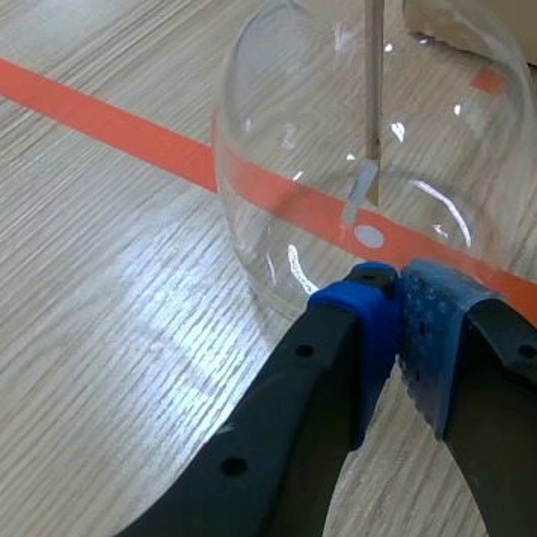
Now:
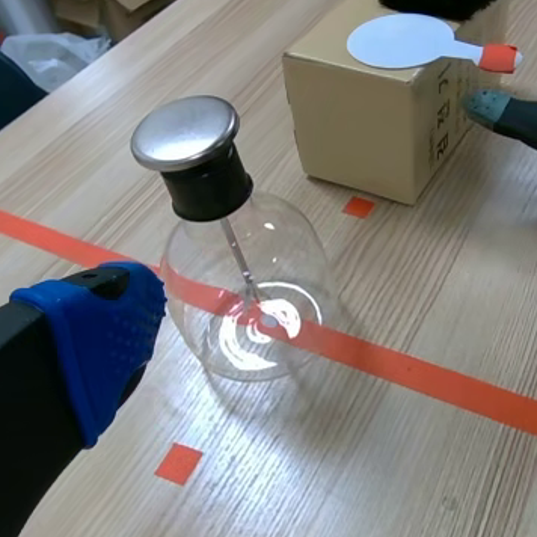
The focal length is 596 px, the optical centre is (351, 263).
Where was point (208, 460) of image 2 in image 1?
hidden
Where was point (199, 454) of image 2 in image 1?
hidden
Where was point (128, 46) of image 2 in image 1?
out of view
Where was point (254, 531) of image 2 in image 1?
out of view
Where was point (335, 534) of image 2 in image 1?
out of view
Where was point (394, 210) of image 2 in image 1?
out of view
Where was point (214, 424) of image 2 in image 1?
hidden
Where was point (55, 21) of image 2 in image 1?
out of view
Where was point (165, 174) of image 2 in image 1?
out of view
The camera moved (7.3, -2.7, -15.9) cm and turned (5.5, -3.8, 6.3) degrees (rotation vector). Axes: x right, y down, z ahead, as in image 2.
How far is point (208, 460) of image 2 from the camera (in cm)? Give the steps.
In image 1: hidden, so can't triangulate
Estimated depth ≈ 31.8 cm
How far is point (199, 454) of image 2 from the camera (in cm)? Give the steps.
In image 1: hidden, so can't triangulate
Estimated depth ≈ 32.1 cm
